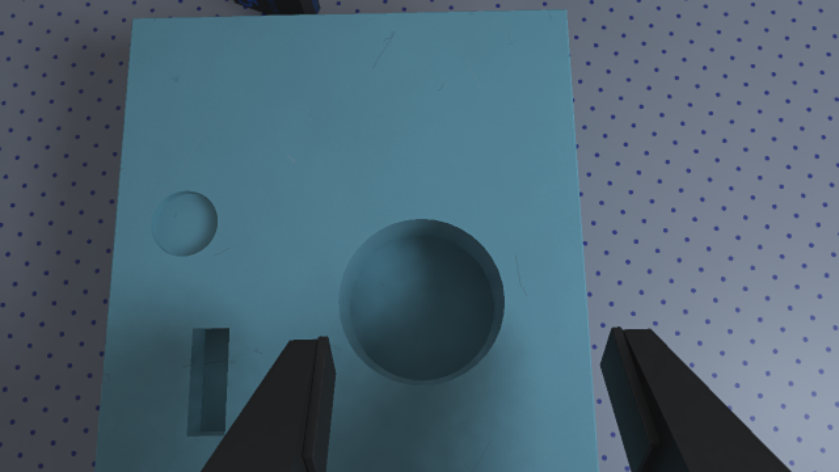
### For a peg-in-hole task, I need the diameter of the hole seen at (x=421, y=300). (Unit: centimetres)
4.9

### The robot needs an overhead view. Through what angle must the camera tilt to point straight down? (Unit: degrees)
11

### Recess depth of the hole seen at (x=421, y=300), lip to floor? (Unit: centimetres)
2.7

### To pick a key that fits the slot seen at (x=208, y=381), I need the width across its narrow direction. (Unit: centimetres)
1.1

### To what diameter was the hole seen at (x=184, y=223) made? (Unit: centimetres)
2.0

